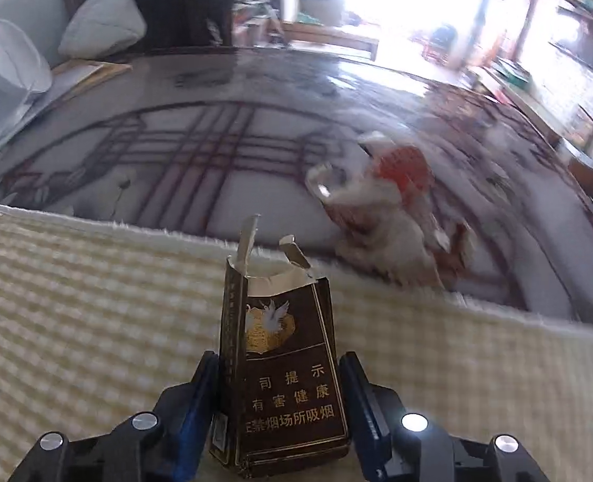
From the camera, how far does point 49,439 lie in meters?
0.051

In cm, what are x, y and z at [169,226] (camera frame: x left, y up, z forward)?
(7.3, 1.0, 17.8)

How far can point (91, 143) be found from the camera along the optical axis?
0.780 feet

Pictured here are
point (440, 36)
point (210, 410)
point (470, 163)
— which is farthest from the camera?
point (440, 36)

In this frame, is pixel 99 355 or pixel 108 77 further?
pixel 108 77

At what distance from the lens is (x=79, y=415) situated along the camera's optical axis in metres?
0.099

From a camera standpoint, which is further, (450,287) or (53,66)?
(53,66)

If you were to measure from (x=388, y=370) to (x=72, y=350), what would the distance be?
0.148 metres

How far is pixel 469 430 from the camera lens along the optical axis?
115mm

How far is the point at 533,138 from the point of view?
15.81 inches

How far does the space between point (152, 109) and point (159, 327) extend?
24.2 centimetres

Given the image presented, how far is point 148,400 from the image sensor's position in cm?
11.0

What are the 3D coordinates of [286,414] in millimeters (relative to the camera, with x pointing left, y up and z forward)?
(3, -54, 91)

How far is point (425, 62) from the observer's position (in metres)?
3.606

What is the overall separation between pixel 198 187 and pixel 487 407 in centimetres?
21.1

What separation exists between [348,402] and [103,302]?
12.3 cm

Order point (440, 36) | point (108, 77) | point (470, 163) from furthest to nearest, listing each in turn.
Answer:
1. point (440, 36)
2. point (108, 77)
3. point (470, 163)

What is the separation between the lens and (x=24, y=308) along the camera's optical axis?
0.126 meters

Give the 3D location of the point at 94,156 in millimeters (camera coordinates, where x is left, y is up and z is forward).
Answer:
(164, 76, 224)

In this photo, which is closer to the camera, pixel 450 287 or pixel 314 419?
pixel 314 419

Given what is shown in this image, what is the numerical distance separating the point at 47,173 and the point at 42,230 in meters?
0.076

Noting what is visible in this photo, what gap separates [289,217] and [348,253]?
0.135ft

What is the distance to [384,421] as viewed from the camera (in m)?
0.073
